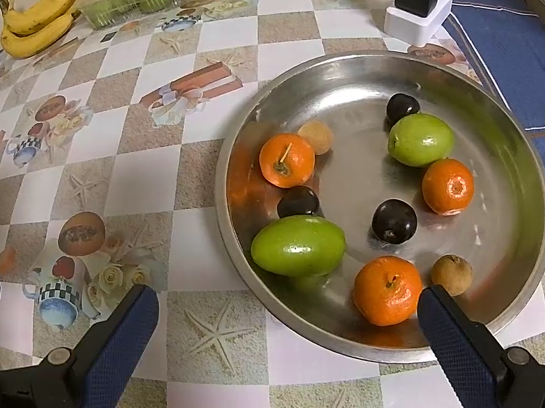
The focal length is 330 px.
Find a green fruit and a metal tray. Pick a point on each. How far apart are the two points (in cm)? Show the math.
Green fruit: pixel (297, 245), depth: about 17.5 cm
Metal tray: pixel (503, 233), depth: about 19.4 cm
Offset in the image plane: about 14.9 cm
Depth offset = 19.4 - 17.5 = 1.9 cm
Distance = sqrt(offset in the image plane^2 + depth offset^2) = sqrt(14.9^2 + 1.9^2) = 15.0 cm
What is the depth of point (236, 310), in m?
0.194
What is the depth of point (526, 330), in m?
0.163
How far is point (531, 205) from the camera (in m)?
0.183
